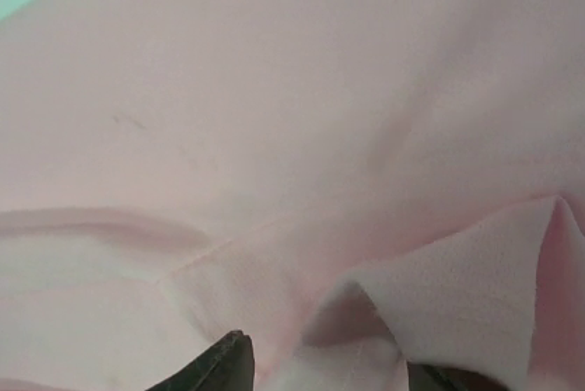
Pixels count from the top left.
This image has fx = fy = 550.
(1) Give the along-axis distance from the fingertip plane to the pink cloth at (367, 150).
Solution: 45 millimeters
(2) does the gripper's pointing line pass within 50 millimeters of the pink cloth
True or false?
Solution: true
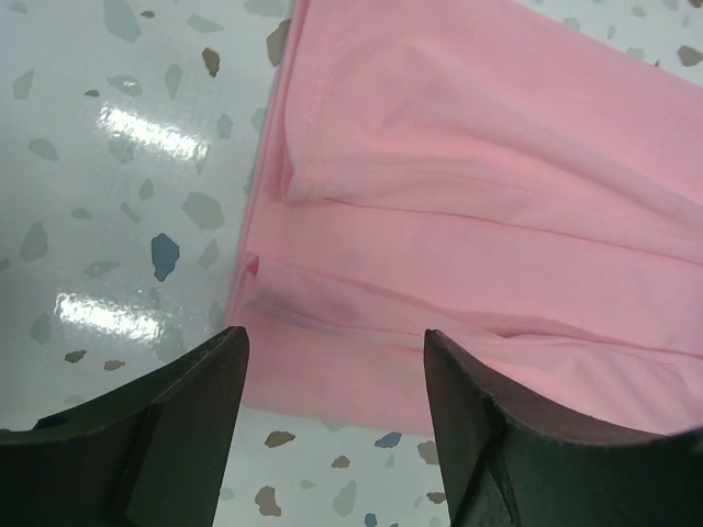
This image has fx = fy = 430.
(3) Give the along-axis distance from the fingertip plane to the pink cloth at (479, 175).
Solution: 113 millimeters
